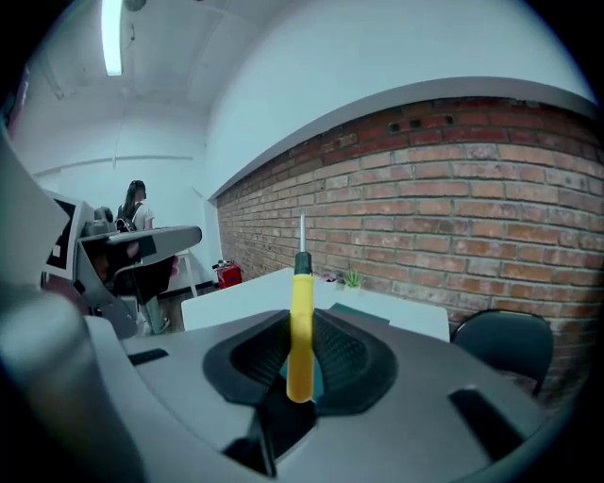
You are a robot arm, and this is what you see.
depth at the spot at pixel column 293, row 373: 89 millimeters
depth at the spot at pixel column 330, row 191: 597 millimeters
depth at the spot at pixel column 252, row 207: 1110 millimeters
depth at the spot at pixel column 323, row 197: 629 millimeters
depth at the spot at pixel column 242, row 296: 530 millimeters
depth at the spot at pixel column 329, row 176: 589 millimeters
